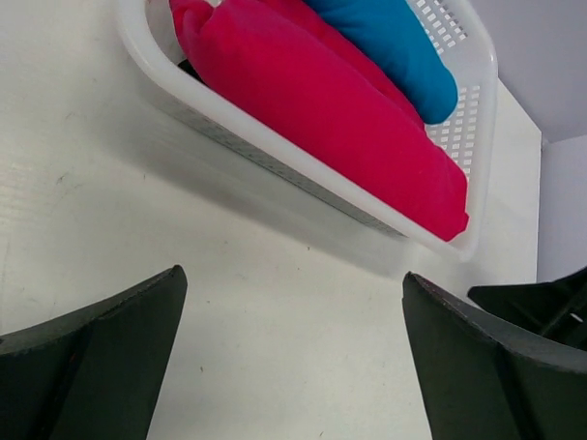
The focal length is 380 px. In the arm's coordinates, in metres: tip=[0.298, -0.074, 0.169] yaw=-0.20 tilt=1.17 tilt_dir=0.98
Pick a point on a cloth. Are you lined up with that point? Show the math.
Cloth: pixel (385, 29)
Spot straight below the gripper: (150, 281)
Error right in the picture ~ 0.159 m
Error up in the picture ~ 0.228 m
Picture right, in the arm's axes = (cos(yaw), sin(yaw)) = (cos(-0.20), sin(-0.20)) = (0.980, -0.199)
Picture up, in the arm's axes = (-sin(yaw), cos(yaw)) = (0.199, 0.980)
Move = error right * picture right + error up * picture up = 0.159 * (0.980, -0.199) + 0.228 * (0.199, 0.980) = (0.201, 0.192) m
New position = tip + move = (0.298, -0.074) + (0.201, 0.192) = (0.499, 0.118) m
Length of the move = sqrt(0.201**2 + 0.192**2) = 0.278 m
Lined up (within 0.02 m)? 0.278 >= 0.02, so no
